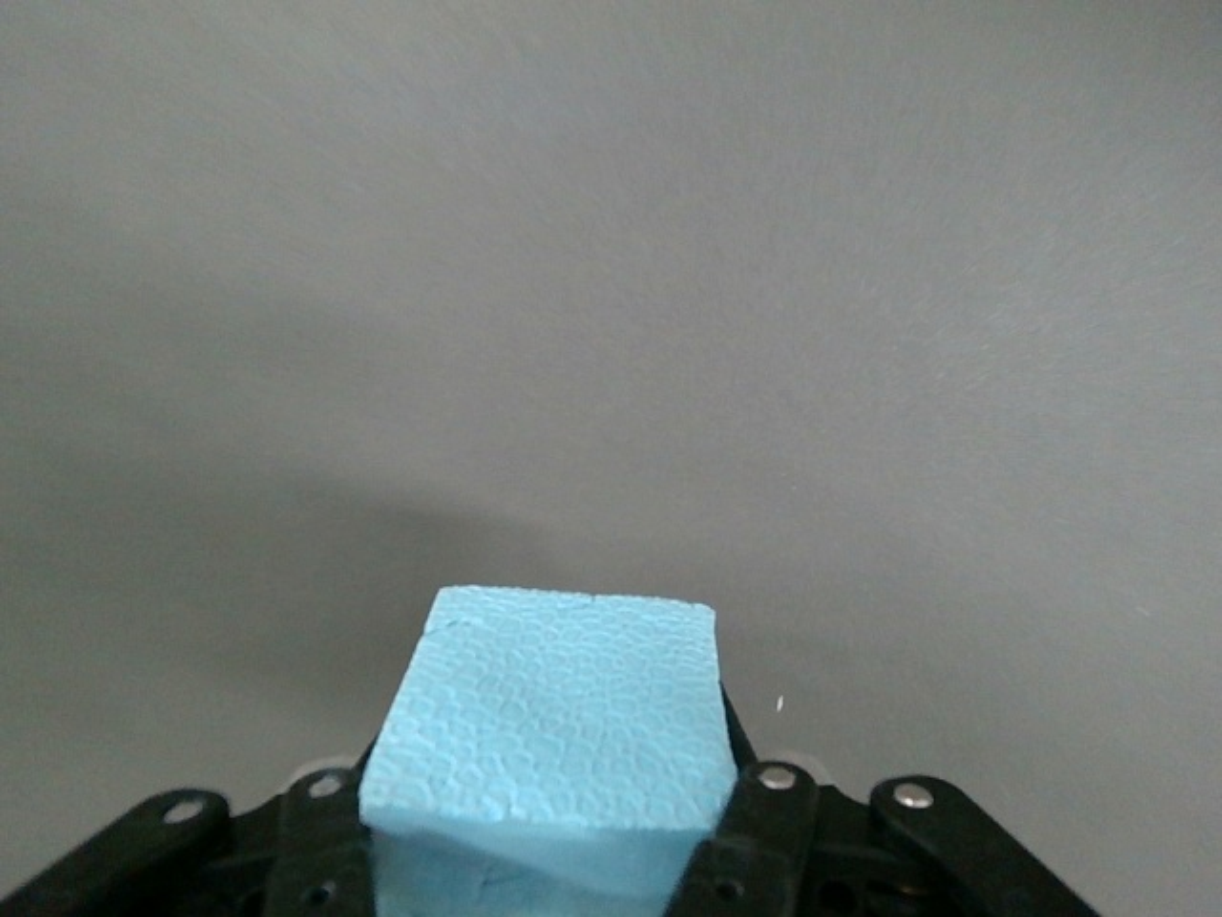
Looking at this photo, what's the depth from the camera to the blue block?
12.3 centimetres

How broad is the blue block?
5.8 centimetres

